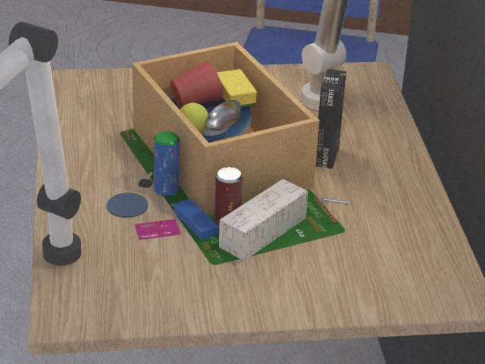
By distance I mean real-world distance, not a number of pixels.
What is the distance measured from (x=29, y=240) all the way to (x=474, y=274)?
1.879 meters

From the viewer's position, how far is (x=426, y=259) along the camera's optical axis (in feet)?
7.896

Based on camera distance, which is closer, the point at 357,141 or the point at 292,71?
the point at 357,141

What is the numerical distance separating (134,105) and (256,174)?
1.275ft

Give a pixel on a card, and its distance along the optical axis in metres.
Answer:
(157, 229), 2.458 metres

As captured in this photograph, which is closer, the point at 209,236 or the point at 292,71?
the point at 209,236

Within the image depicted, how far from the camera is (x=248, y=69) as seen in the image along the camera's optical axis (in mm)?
2729

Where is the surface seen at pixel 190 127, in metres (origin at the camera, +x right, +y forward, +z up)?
(-0.106, 2.465, 0.110)

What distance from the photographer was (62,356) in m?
3.429

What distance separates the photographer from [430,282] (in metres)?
2.347

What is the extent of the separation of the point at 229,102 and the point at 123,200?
1.025 ft

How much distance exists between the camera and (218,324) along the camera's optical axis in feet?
7.294

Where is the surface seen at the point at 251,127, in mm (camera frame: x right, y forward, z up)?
(22, 2787, 125)

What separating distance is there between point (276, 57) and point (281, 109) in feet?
4.538

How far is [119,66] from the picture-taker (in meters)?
4.849

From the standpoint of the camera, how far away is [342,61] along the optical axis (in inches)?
111.83

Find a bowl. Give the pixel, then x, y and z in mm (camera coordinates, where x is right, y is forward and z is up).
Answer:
(223,115), at (-40, 2608, 143)

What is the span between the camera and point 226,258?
7.833 feet

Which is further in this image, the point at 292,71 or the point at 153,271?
the point at 292,71
